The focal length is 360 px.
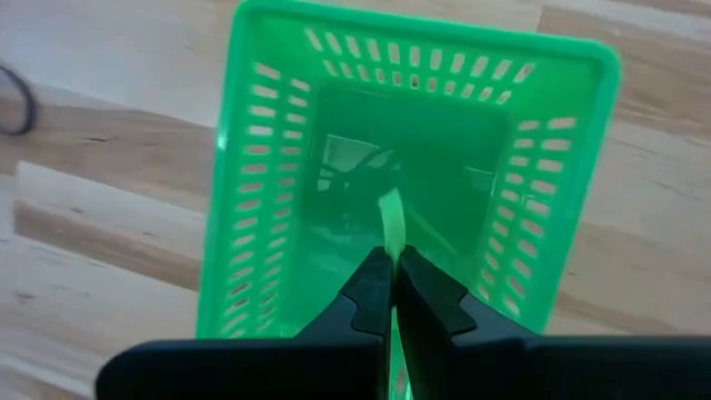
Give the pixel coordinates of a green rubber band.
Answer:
(391, 219)

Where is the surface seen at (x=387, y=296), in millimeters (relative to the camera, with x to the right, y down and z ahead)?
(5, 19, 72)

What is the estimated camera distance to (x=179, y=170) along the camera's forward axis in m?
0.183

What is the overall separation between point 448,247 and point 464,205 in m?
0.021

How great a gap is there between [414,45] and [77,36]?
181 mm

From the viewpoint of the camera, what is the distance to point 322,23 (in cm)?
10.9

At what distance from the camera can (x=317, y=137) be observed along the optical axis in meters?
0.165

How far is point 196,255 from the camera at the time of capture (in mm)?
189

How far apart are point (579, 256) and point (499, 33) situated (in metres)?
0.108

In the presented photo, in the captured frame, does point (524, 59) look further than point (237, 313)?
No

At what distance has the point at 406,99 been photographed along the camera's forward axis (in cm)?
15.6

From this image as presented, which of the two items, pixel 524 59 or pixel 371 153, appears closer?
pixel 524 59

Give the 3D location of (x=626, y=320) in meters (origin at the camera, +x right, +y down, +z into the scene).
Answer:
(0.116, 0.053, 0.158)

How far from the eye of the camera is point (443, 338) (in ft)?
0.198

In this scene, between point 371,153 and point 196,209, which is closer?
point 371,153

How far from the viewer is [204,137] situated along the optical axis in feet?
0.585

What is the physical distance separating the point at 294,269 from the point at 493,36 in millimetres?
131

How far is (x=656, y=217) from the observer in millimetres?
150
